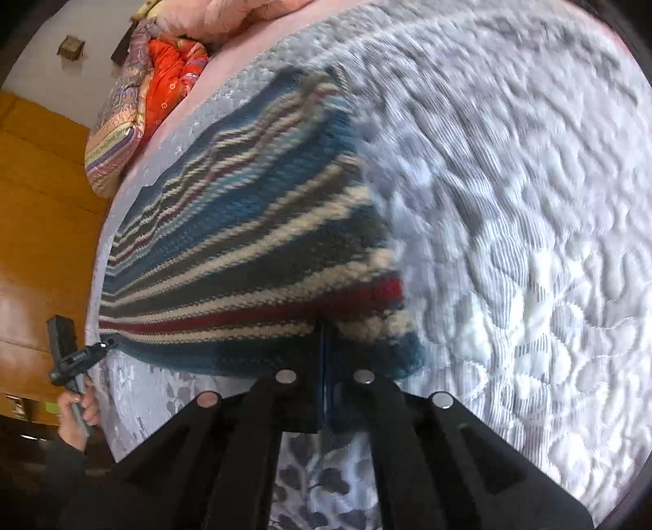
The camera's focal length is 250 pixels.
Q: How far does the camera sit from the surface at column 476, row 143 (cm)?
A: 10.6 cm
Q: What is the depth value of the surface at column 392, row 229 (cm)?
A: 12.2 cm
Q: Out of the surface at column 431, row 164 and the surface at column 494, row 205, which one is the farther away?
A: The surface at column 431, row 164
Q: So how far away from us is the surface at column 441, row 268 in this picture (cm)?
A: 10.6 cm
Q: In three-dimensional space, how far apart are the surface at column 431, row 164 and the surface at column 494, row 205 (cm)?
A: 4.0 cm
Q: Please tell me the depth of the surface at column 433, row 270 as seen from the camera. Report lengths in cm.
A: 10.8 cm
